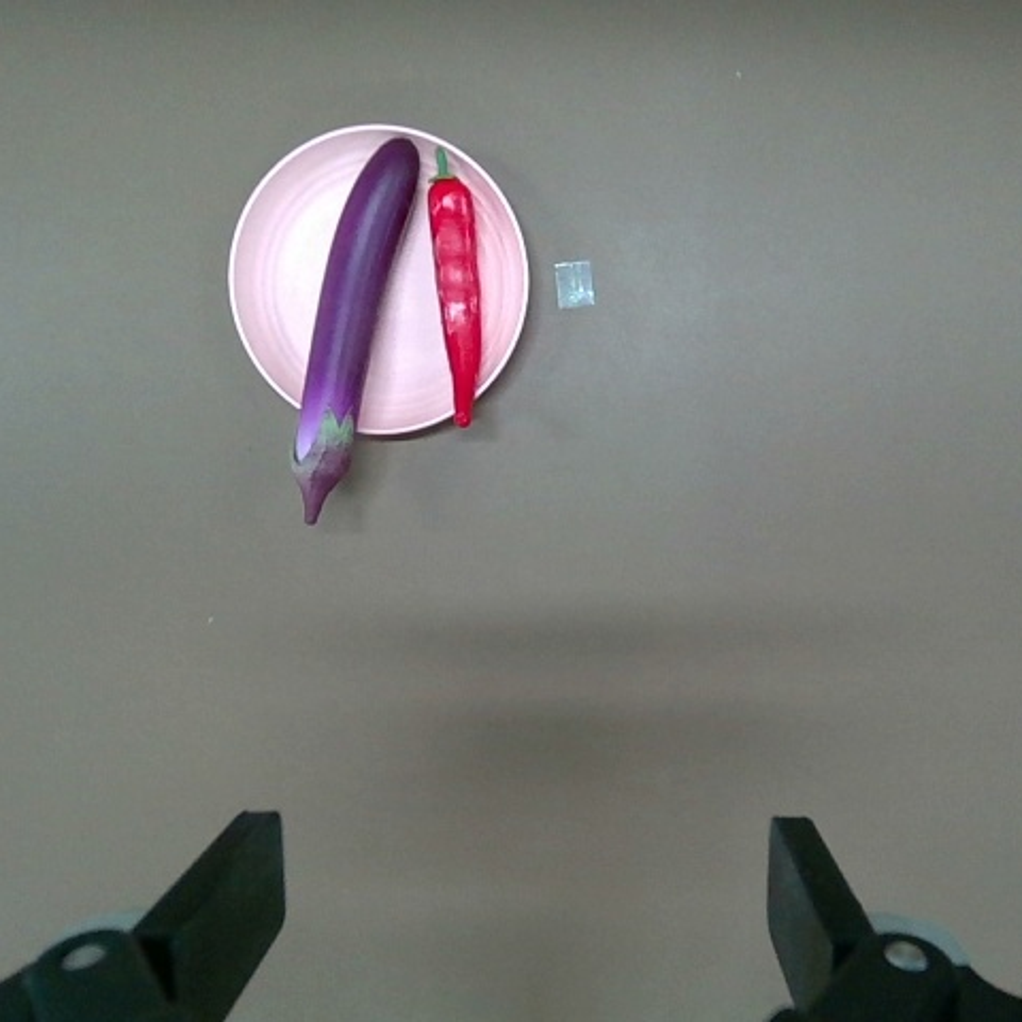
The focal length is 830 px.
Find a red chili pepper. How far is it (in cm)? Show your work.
Pixel: (450, 196)
Edges: (445, 153), (471, 418)
Size in pixels = √((471 - 445)² + (418 - 153)²) = 266 px
True size ≈ 17.1 cm
Distance = focal length · true size / size in pixels = 830 · 17.1 / 266 = 53.4 cm
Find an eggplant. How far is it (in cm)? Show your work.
Pixel: (377, 203)
Edges: (304, 502), (392, 140)
Size in pixels = √((392 - 304)² + (502 - 140)²) = 373 px
True size ≈ 23.7 cm
Distance = focal length · true size / size in pixels = 830 · 23.7 / 373 = 52.7 cm
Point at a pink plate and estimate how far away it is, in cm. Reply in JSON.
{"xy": [279, 254], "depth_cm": 54.8}
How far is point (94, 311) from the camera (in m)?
0.569
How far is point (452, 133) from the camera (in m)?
0.549
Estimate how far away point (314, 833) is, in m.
0.602
